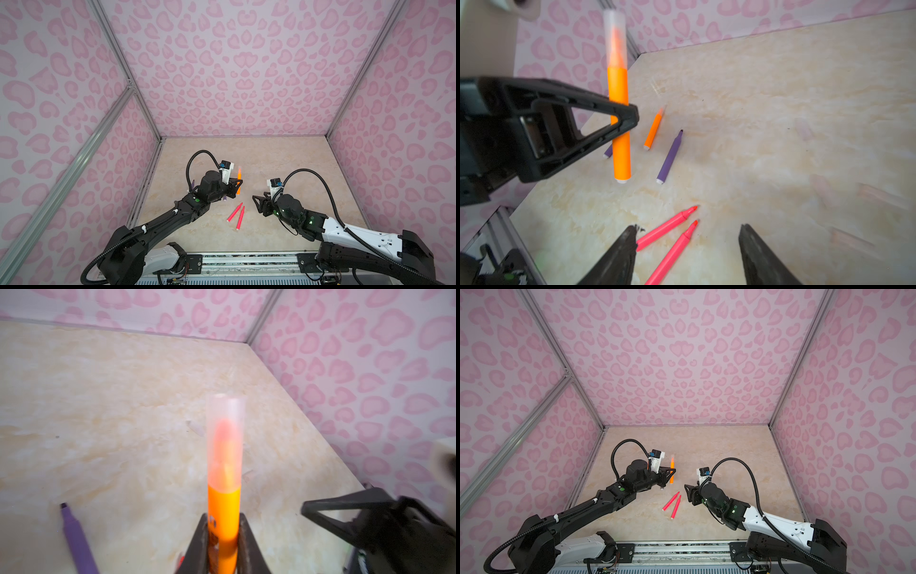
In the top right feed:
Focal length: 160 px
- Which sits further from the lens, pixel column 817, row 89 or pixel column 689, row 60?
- pixel column 689, row 60
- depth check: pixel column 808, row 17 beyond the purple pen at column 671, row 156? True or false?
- true
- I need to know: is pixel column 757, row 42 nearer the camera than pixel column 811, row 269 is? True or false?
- false
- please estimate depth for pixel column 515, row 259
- approximately 34.6 cm
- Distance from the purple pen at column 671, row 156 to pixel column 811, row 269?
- approximately 25.5 cm
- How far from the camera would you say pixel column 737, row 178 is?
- approximately 26.8 cm
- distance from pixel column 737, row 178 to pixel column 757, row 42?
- approximately 38.3 cm
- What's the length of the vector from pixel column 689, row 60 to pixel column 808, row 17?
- approximately 33.4 cm
